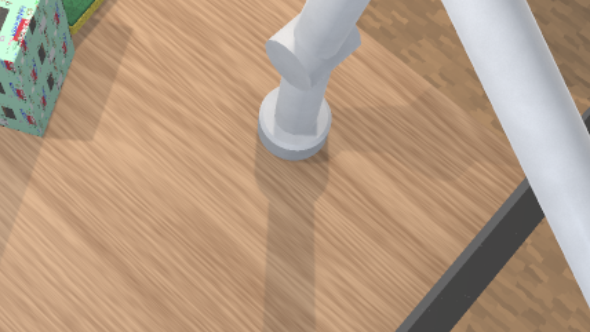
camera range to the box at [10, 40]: 802 mm.
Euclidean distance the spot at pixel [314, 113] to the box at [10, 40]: 281 mm.
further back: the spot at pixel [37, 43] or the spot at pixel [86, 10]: The spot at pixel [86, 10].
